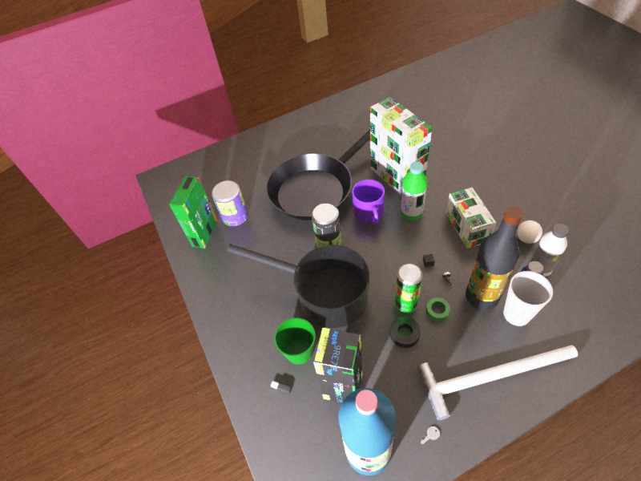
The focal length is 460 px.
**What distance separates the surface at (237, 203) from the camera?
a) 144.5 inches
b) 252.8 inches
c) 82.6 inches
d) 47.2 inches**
d

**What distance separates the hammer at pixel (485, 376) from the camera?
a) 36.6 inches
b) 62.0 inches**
a

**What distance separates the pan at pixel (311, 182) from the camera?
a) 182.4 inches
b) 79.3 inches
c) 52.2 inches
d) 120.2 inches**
c

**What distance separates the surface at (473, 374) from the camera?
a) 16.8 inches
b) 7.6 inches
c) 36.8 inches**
c

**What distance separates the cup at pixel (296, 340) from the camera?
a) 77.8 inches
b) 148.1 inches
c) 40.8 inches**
c

